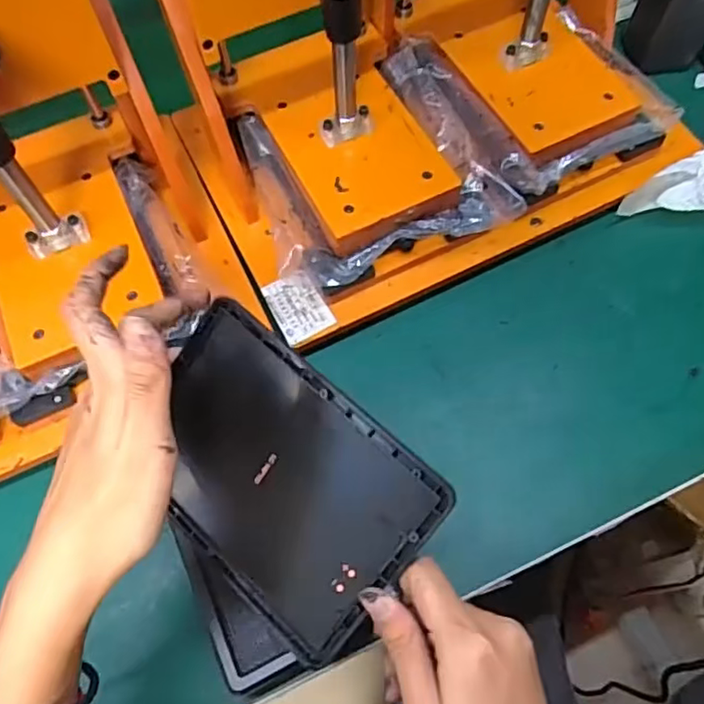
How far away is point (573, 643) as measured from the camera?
3.384ft

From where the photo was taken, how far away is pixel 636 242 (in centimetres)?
48.1

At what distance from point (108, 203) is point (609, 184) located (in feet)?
1.249

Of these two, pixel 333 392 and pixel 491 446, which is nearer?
pixel 333 392

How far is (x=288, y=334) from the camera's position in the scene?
437 millimetres

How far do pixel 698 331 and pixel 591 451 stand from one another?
5.24 inches

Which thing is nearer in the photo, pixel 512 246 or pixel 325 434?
pixel 325 434

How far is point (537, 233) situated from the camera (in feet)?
1.552

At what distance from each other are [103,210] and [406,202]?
21.8 centimetres

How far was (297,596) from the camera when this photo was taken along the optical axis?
305 millimetres

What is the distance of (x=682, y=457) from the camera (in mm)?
413

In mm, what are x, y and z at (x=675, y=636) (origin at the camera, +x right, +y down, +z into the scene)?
(552, 486, 1034)

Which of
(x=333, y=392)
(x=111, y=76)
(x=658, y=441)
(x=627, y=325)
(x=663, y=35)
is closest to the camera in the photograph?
(x=333, y=392)

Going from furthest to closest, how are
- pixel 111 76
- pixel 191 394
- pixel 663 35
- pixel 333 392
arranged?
1. pixel 663 35
2. pixel 111 76
3. pixel 191 394
4. pixel 333 392

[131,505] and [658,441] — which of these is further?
[658,441]

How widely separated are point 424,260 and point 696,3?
0.321 meters

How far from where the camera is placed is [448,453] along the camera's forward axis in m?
0.422

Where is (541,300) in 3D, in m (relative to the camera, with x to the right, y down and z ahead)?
(0.144, -0.039, 0.464)

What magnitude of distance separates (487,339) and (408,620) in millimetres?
233

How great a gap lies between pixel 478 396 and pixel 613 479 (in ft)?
0.339

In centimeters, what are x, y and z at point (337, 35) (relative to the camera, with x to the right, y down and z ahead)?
(-0.9, -19.7, 37.9)

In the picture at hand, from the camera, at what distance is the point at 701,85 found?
554 mm

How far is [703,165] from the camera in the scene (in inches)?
18.88
